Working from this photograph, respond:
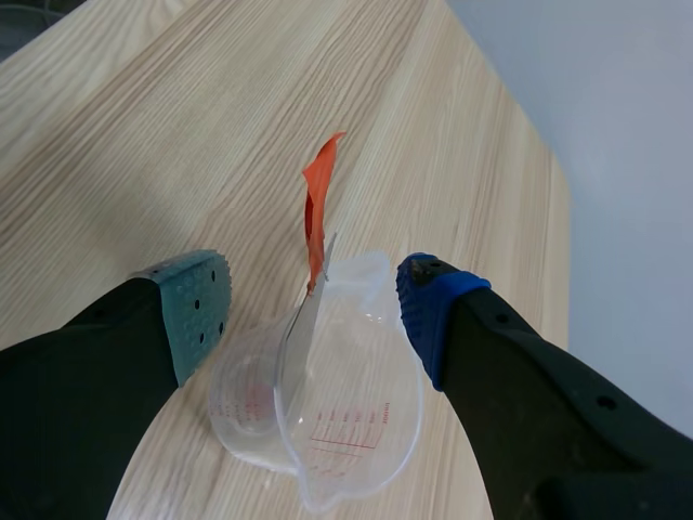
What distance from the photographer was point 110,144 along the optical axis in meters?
0.233

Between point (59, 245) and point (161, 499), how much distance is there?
0.444 ft

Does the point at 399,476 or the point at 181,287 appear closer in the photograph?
the point at 181,287

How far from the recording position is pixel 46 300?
196 millimetres

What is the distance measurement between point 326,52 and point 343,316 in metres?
0.237

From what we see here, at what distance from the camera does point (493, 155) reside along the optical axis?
544 mm

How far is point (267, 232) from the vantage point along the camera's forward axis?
0.288m

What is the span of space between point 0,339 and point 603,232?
766 mm

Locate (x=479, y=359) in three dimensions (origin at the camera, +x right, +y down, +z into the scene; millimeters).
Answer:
(30, 24, 100)

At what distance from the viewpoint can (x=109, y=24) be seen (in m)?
0.250

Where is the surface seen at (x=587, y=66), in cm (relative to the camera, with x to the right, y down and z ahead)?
(35.5, -28.9, 63.4)

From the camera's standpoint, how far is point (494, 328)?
9.5 centimetres

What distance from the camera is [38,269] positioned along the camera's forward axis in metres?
0.197

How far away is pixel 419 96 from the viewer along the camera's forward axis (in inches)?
18.16

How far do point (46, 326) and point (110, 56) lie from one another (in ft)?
0.520

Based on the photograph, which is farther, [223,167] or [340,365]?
[340,365]

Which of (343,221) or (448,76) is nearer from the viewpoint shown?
(343,221)
